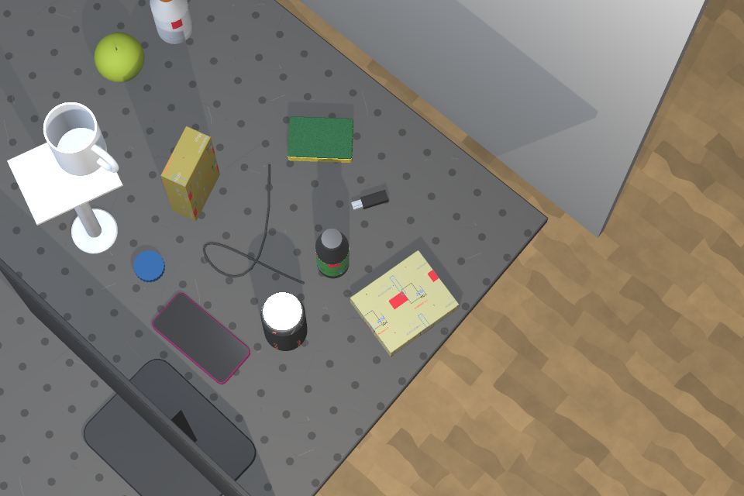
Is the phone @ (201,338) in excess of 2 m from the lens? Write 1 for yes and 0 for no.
1
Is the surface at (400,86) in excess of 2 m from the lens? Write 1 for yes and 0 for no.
1
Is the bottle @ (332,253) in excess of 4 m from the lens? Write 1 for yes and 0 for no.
0
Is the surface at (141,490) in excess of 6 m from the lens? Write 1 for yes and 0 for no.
0
